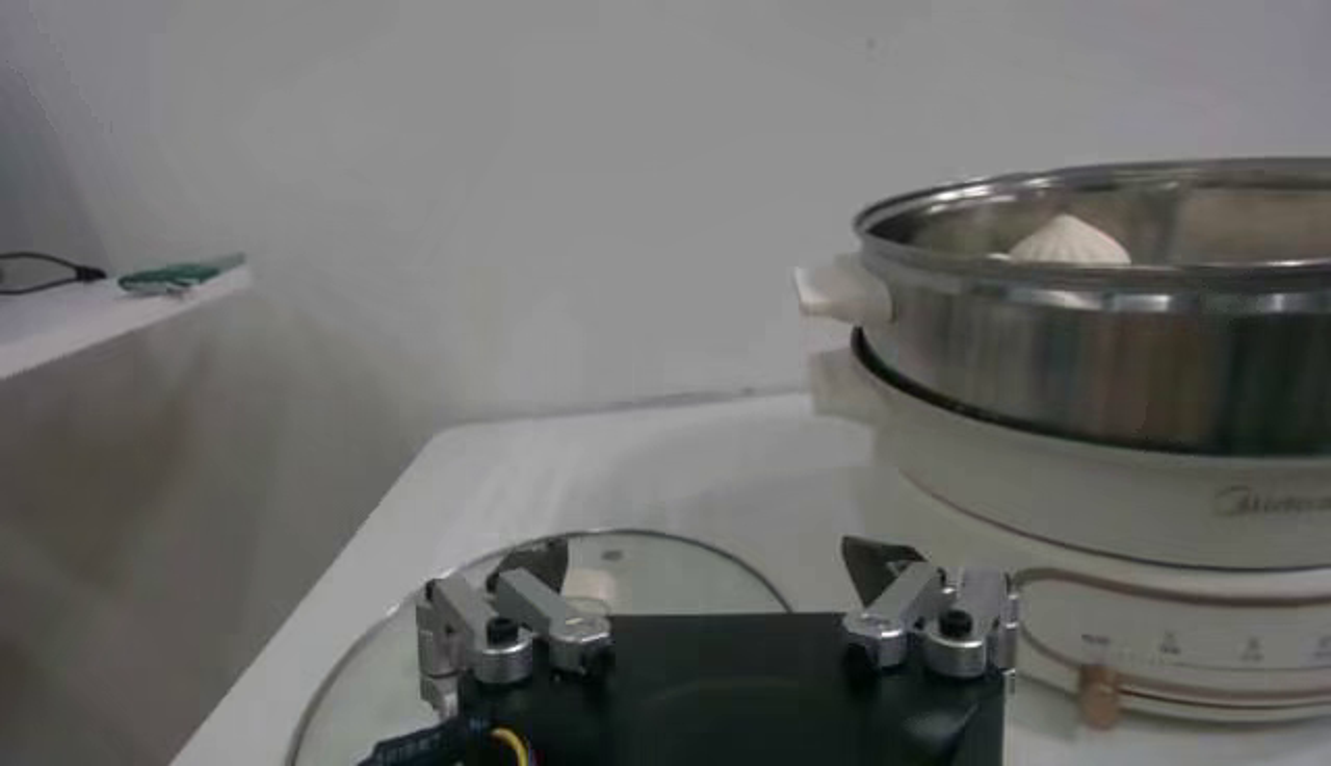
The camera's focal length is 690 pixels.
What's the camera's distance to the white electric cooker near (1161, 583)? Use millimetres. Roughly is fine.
Estimated at 276 mm.
